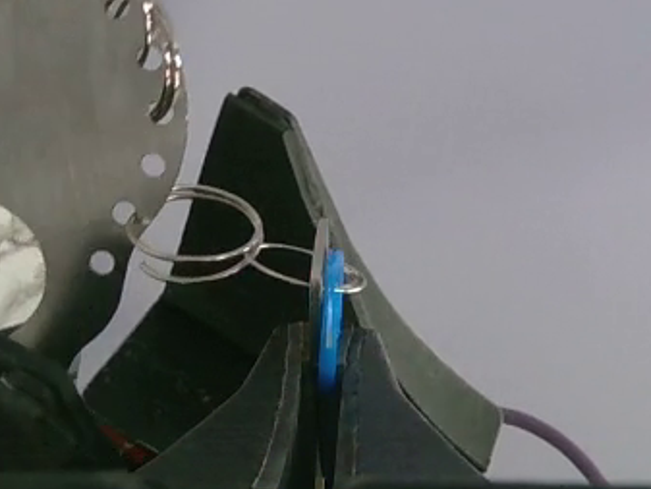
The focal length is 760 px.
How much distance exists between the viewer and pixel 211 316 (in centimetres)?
18.5

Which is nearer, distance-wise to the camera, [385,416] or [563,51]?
[385,416]

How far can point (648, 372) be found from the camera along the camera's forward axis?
0.648 meters

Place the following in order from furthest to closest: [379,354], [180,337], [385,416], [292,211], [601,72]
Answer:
[601,72]
[180,337]
[292,211]
[379,354]
[385,416]

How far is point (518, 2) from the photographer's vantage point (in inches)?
25.84

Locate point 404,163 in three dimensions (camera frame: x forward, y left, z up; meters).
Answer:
(0.680, -0.072, 0.073)

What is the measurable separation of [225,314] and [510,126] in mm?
528

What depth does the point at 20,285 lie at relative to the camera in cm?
63.5

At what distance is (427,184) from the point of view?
67.6 centimetres

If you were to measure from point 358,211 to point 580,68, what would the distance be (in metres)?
0.231

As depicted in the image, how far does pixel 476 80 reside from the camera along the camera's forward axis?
2.185ft

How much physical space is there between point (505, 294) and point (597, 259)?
8.6 cm

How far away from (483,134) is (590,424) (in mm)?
275

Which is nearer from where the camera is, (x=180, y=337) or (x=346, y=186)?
(x=180, y=337)

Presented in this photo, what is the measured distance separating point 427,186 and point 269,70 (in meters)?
0.179

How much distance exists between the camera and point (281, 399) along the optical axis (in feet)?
0.333

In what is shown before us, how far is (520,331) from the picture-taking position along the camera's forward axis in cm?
66.6

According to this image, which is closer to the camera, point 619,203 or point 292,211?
point 292,211

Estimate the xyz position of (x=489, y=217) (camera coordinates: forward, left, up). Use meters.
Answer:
(0.667, -0.146, 0.024)

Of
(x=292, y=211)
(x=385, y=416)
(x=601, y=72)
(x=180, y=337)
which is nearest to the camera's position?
(x=385, y=416)

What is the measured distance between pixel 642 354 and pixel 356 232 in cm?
27.4

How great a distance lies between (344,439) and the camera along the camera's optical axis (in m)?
0.088

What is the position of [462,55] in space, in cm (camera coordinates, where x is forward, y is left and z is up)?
(66.8, -12.2, 16.8)
